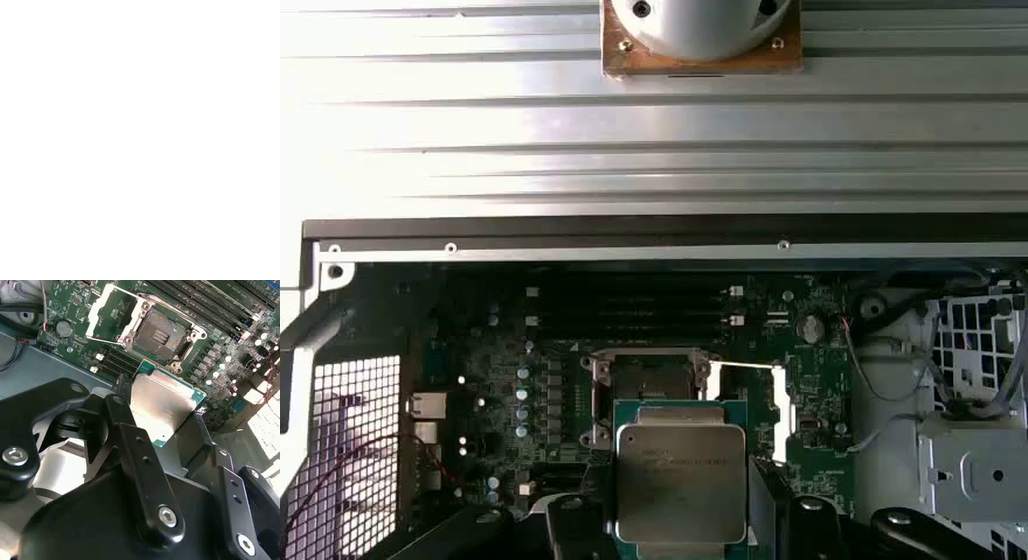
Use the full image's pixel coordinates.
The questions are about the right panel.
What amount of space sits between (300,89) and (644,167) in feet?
0.961

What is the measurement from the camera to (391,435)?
0.949 ft

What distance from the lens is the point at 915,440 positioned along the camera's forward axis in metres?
0.340

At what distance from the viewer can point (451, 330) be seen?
1.110 feet

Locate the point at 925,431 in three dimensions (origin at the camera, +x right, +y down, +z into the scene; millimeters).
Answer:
(153, 82, 258)

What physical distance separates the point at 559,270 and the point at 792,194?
0.623ft

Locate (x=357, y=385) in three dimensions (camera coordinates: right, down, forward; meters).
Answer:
(-0.170, 0.058, 0.262)

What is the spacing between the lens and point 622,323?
33.5cm

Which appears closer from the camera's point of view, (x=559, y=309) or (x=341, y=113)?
(x=559, y=309)

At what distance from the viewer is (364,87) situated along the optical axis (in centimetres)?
37.7

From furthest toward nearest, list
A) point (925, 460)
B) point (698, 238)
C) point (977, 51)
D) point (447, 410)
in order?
point (977, 51) → point (447, 410) → point (925, 460) → point (698, 238)

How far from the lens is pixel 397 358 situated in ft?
0.975

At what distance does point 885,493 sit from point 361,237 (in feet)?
1.217

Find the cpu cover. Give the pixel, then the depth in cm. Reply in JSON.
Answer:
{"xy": [782, 407], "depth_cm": 28.0}

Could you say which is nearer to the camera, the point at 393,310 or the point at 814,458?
the point at 393,310

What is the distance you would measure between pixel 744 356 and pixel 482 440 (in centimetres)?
19.5

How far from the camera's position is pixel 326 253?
0.193 metres

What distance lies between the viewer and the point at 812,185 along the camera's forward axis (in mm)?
365
